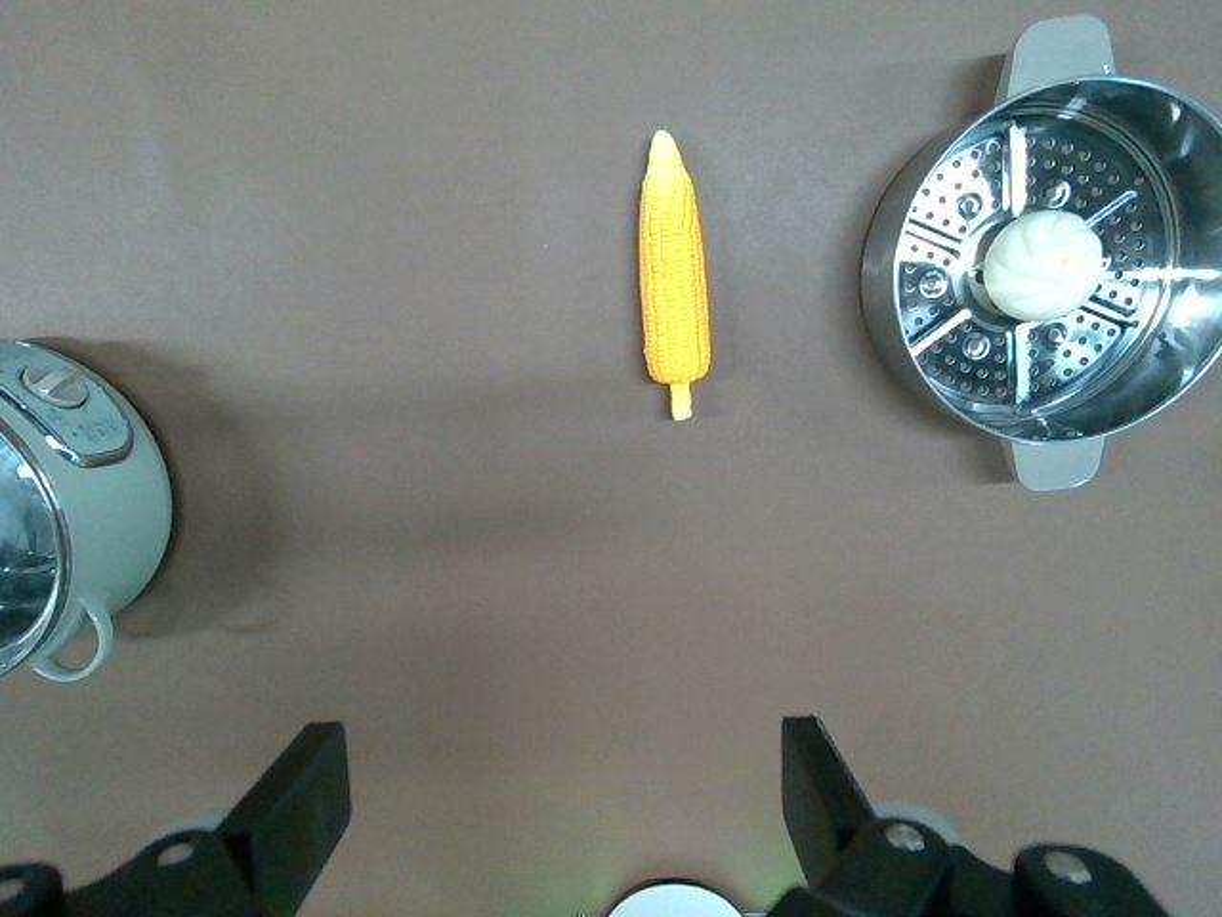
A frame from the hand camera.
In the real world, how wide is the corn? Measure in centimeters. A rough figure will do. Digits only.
5
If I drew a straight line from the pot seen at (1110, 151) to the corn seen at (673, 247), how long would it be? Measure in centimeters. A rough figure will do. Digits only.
33
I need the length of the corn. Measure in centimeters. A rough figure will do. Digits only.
21
